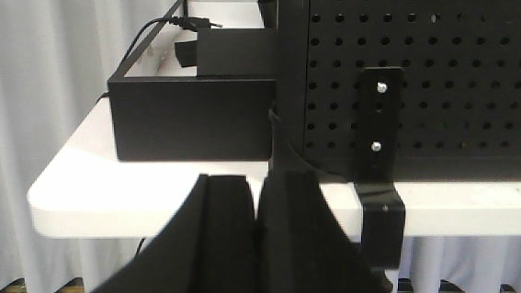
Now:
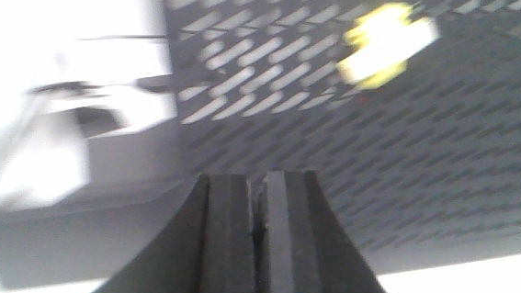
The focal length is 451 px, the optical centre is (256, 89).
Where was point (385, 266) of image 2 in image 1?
[452, 172]
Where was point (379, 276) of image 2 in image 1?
[446, 181]
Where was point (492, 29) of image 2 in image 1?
out of view
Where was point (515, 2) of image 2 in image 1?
out of view
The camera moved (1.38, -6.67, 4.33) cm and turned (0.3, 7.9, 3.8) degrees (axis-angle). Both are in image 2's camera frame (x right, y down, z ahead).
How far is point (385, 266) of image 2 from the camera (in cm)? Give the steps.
Same point in image 1: (452, 172)
Lens distortion: small
With the camera's turn undone = (452, 172) rotated by (-0.3, -7.9, -3.8) degrees = (387, 160)
Disparity in y = 160 - 266 = -106 px
Pixels from centre = 160 - 89 = 71 px
Depth = (focal length · move down - pixels from centre · move ahead) / disparity = (451 · (-6.67) - 71 · 4.33) / (-106) = (-3008.17 - 307.43) / (-106) = -3315.6 / (-106) = 31.3 cm
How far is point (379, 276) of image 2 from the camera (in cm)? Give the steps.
Same point in image 1: (446, 181)
Lens distortion: small
With the camera's turn undone = (446, 181) rotated by (-0.3, -7.9, -3.8) degrees = (382, 169)
Disparity in y = 169 - 276 = -107 px
Pixels from centre = 169 - 89 = 80 px
Depth = (focal length · move down - pixels from centre · move ahead) / disparity = (451 · (-6.67) - 80 · 4.33) / (-107) = (-3008.17 - 346.4) / (-107) = -3354.57 / (-107) = 31.4 cm
